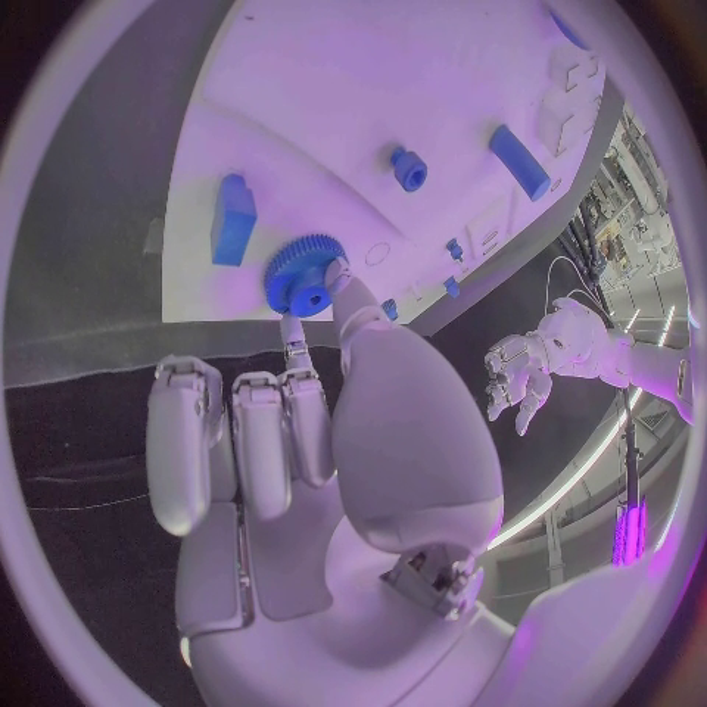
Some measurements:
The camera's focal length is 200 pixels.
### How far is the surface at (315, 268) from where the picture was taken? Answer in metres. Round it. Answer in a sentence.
I'd estimate 0.12 m.

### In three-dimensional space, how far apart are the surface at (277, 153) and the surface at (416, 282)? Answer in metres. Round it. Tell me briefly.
Straight line: 0.21 m.

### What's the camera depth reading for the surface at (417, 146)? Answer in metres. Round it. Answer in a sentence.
I'd say 0.07 m.

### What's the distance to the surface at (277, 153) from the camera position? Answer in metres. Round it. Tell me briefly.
0.06 m or so.

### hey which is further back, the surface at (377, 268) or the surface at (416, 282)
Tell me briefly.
The surface at (416, 282), by depth.

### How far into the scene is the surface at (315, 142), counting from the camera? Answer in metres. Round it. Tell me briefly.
Maybe 0.06 m.

